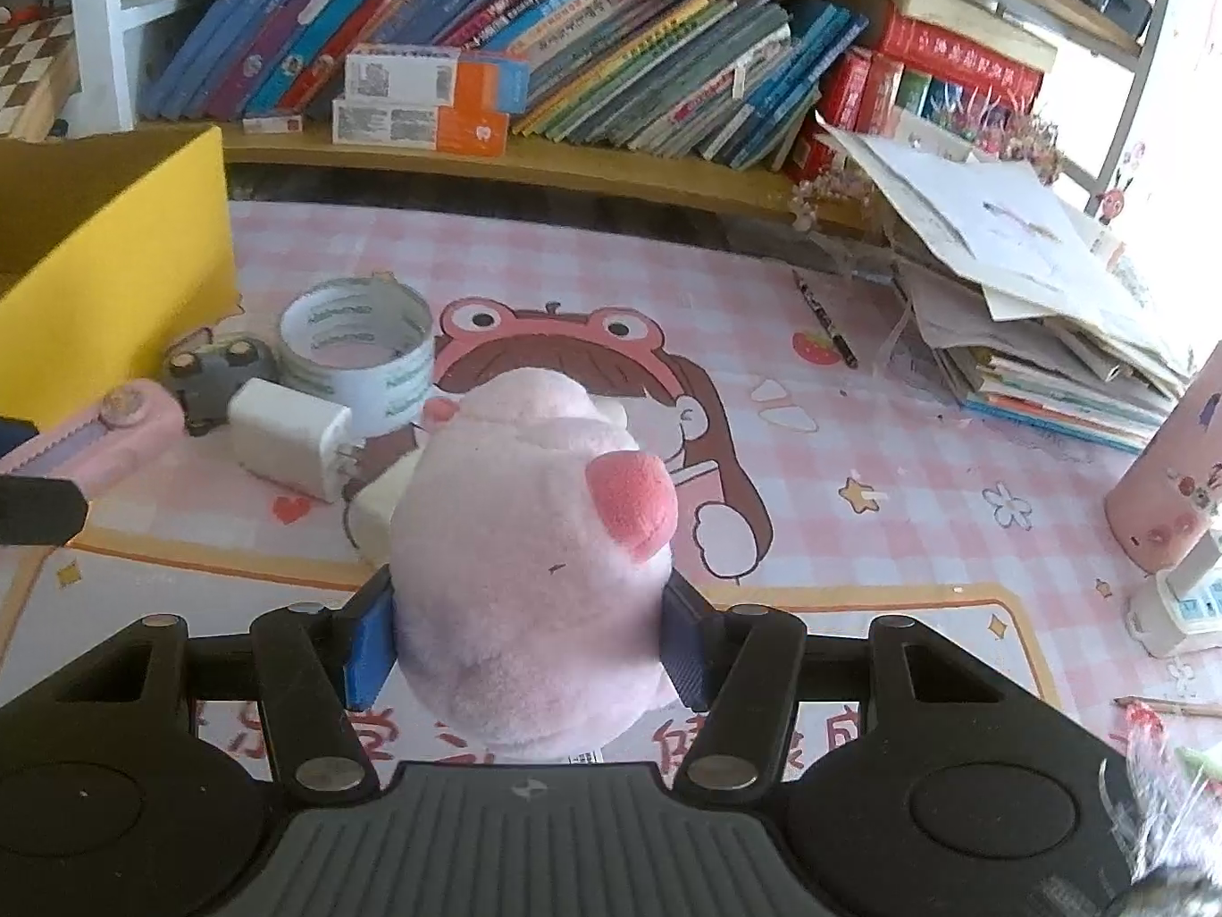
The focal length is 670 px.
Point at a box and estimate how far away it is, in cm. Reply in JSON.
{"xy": [56, 273], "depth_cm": 22.0}
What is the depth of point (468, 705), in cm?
11.3
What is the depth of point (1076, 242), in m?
0.432
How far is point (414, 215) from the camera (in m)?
0.508
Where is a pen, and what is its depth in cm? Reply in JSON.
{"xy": [824, 318], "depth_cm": 46.6}
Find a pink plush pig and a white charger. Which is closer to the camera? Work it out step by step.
Pink plush pig: pixel (539, 542), depth ~ 11.0 cm
White charger: pixel (288, 434), depth ~ 27.2 cm
Depths: 11.0 < 27.2
Answer: pink plush pig
